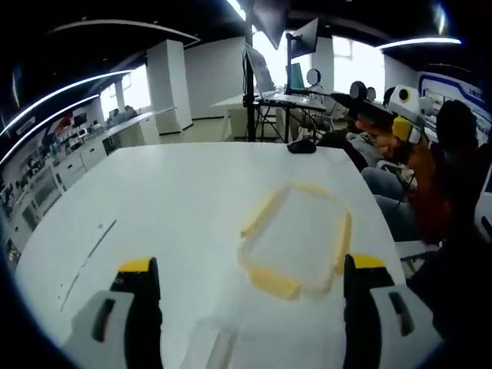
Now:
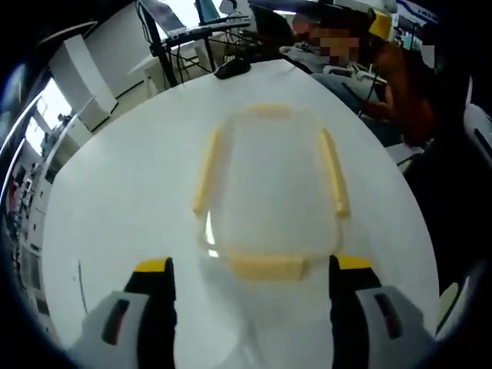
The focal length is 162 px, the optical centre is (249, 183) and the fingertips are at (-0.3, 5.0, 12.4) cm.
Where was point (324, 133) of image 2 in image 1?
[346, 216]
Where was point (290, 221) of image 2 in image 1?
[300, 260]
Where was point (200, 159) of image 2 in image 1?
[257, 205]
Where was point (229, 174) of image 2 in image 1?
[274, 221]
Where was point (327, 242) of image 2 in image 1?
[319, 281]
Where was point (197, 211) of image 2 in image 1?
[244, 233]
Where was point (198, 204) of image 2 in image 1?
[246, 230]
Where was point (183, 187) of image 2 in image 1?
[239, 217]
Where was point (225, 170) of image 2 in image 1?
[272, 218]
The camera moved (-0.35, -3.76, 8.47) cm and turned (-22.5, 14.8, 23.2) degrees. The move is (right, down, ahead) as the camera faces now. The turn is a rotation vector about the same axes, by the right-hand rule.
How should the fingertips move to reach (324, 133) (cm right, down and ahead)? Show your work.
Same point in image 1: (346, 216)
Lens distortion: too large to triangulate
Estimated depth ≈ 19.0 cm
Right of the camera ≈ 9.8 cm
Down from the camera ≈ -6.5 cm
From the fingertips = (right, down, depth) - fingertips = (9.8, -6.5, 19.0) - (-0.3, 5.0, 12.4) = (10.1, -11.5, 6.6) cm
If I closed now, would that point be between the fingertips? no
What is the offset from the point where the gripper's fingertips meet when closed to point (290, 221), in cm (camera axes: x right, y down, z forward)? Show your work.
Same point in image 1: (300, 260)
Lens distortion: too large to triangulate
Estimated depth ≈ 15.2 cm
Right of the camera ≈ 4.0 cm
Down from the camera ≈ 3.8 cm
From the fingertips = (right, down, depth) - fingertips = (4.0, 3.8, 15.2) - (-0.3, 5.0, 12.4) = (4.3, -1.2, 2.8) cm
If I closed now, would that point be between the fingertips? no
